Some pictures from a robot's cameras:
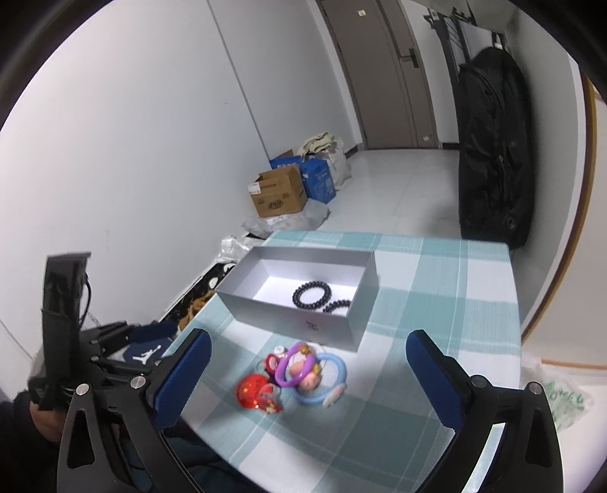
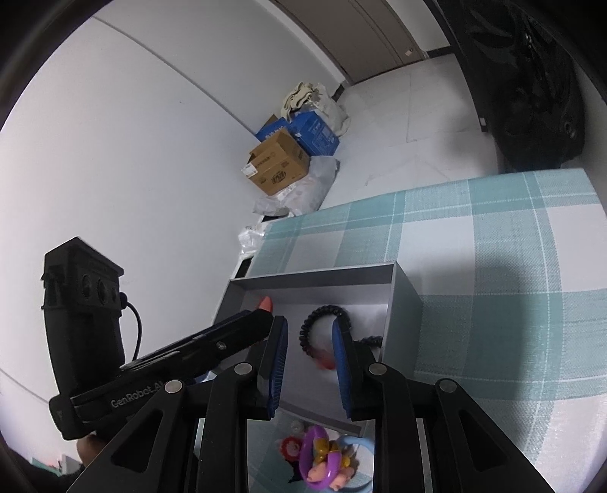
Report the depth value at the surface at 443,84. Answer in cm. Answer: 97.7 cm
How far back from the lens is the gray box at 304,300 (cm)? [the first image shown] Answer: 31.7 cm
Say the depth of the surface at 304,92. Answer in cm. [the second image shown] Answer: 108.4 cm
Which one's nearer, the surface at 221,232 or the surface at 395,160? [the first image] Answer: the surface at 221,232
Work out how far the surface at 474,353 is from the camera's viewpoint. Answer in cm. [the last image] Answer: 11.9 cm
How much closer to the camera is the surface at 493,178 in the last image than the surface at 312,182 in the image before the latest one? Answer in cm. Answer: 120.0 cm
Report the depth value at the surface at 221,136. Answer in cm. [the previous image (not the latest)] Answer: 108.2 cm
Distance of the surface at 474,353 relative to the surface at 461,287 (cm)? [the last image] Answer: 5.1 cm
